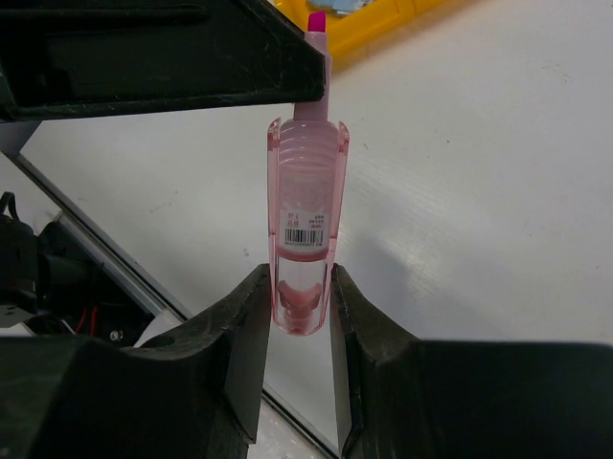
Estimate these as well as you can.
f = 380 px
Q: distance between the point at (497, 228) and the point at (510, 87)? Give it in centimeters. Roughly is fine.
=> A string stretched from the point at (497, 228) to the point at (510, 87) would measure 14 centimeters.
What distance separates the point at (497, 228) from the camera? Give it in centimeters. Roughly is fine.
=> The distance from the camera to the point at (497, 228) is 32 centimeters.
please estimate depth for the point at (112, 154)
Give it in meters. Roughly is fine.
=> From the viewpoint of this photo, the point at (112, 154) is 0.47 meters away.
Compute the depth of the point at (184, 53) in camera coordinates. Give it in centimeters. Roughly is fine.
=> The point at (184, 53) is at a depth of 10 centimeters.
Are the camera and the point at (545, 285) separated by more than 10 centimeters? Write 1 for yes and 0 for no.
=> 1
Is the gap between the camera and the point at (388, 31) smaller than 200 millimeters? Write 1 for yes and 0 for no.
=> 0
